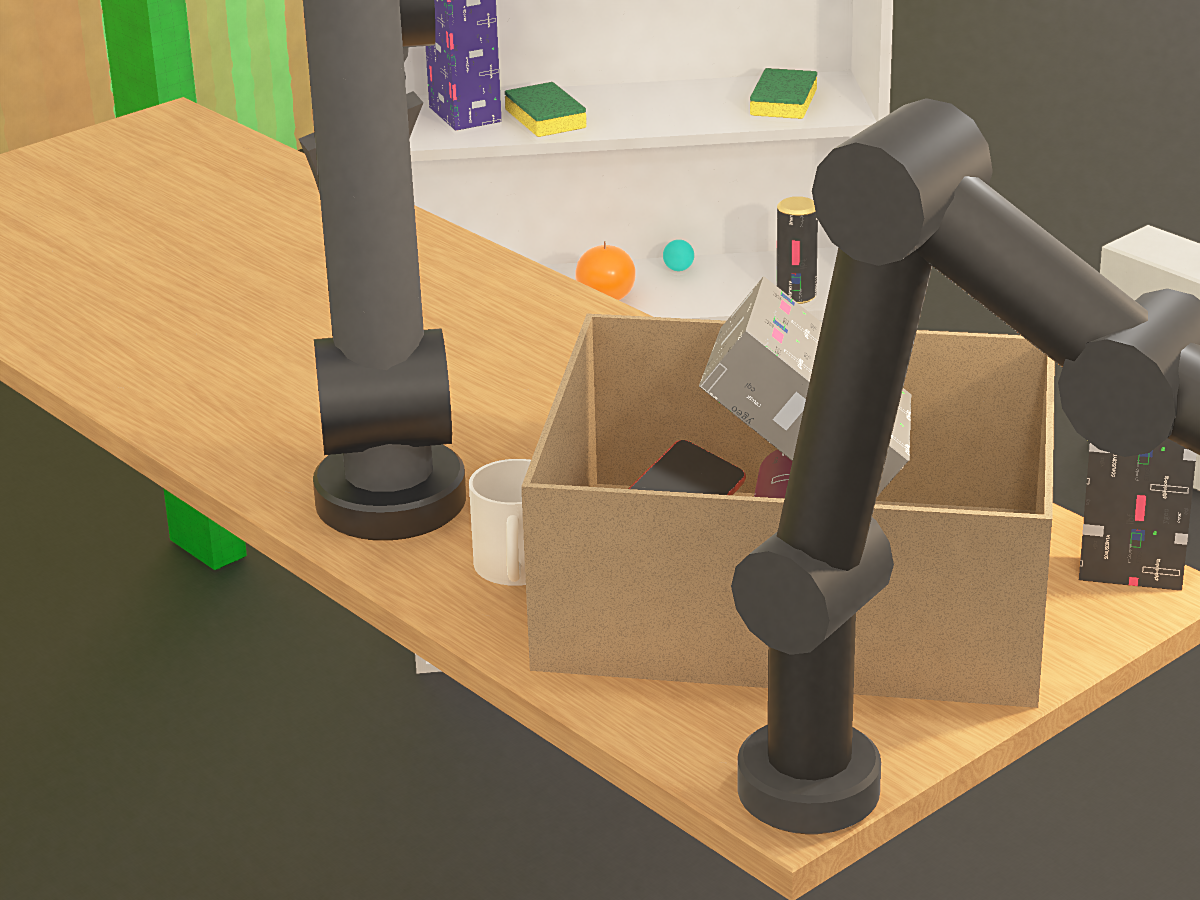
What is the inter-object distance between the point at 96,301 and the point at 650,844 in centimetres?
102.7

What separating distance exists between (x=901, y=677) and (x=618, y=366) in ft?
1.346

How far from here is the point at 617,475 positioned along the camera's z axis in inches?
88.07

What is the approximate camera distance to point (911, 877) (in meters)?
3.073

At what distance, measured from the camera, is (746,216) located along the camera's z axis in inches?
133.84

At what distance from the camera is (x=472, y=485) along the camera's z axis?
209.5 centimetres

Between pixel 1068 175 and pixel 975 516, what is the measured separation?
3.205m

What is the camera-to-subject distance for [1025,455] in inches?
85.05

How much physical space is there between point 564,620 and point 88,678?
168.6cm

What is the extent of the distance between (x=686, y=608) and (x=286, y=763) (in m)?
1.479

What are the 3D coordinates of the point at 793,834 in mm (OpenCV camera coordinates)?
(140, 277, 1805)

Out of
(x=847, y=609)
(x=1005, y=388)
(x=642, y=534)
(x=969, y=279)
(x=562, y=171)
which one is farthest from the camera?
(x=562, y=171)

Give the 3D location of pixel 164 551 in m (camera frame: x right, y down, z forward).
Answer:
(-0.659, 0.154, 3.786)

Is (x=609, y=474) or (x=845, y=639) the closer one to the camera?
(x=845, y=639)

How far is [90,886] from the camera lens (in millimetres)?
3097

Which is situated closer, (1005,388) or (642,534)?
(642,534)

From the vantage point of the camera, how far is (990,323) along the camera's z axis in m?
4.385

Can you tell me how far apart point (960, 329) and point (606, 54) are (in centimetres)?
129.9

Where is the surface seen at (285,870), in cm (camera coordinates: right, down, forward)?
(-39.2, 52.3, 311.5)

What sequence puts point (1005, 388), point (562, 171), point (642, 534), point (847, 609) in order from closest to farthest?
point (847, 609) < point (642, 534) < point (1005, 388) < point (562, 171)

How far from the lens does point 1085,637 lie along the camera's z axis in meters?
2.016

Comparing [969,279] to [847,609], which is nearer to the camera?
[969,279]

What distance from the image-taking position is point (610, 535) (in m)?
1.920
